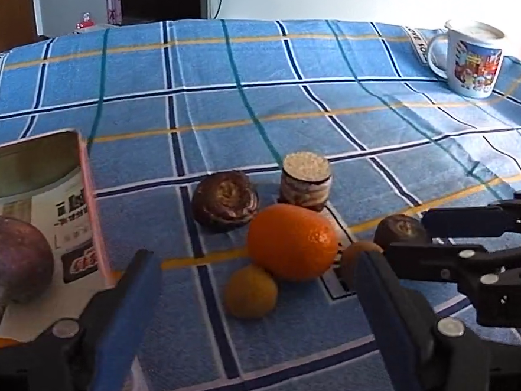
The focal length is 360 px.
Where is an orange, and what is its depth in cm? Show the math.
Location: (292, 240)
Endpoints: (248, 228), (335, 257)
Span in pixels = sqrt((335 - 248)^2 + (257 - 228)^2) = 92 px
Actual span ≈ 4.6 cm
Distance = focal length * actual span / span in pixels = 360 * 4.6 / 92 = 18.0 cm
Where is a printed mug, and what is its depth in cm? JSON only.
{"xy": [472, 62], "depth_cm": 41.7}
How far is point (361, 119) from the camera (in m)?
0.353
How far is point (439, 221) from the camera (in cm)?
19.8
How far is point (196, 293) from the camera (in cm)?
17.5
